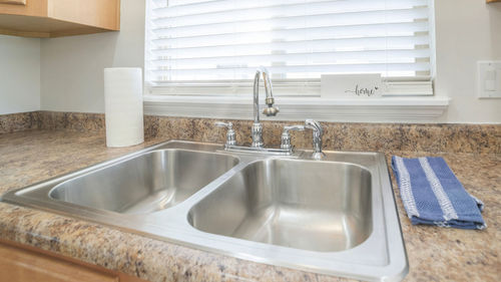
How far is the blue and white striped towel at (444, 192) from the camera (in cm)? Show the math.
Opposite edges: (391, 157), (485, 227)
Actual span ≈ 24.0 cm
Span in pixels = sqrt((485 - 391)^2 + (227 - 157)^2) = 117 px
Focal length ≈ 300 px
Depth = focal length * actual span / span in pixels = 300 * 24.0 / 117 = 61.5 cm
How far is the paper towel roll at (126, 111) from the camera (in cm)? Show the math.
Opposite edges: (123, 67), (124, 146)
Actual span ≈ 31.4 cm
Span in pixels = sqrt((124 - 123)^2 + (146 - 67)^2) = 79 px
Depth = focal length * actual span / span in pixels = 300 * 31.4 / 79 = 119.2 cm
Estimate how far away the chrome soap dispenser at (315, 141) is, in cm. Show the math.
Opposite edges: (311, 119), (320, 159)
Actual span ≈ 13.8 cm
Span in pixels = sqrt((320 - 311)^2 + (159 - 119)^2) = 41 px
Depth = focal length * actual span / span in pixels = 300 * 13.8 / 41 = 101.0 cm
